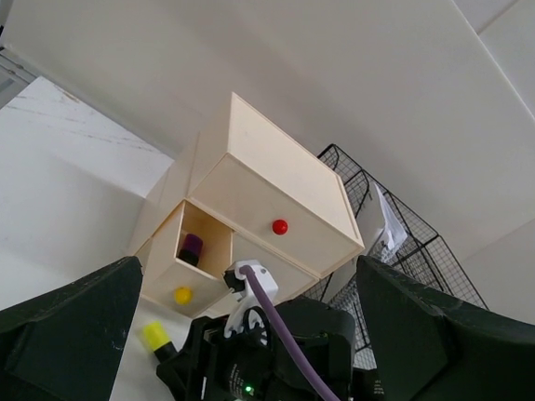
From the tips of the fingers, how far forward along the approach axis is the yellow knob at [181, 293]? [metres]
0.103 m.
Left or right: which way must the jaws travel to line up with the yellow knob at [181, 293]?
Left.
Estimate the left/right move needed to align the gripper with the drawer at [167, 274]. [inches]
Left: 3.4 in.
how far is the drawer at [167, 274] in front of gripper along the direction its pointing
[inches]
4.4 in.
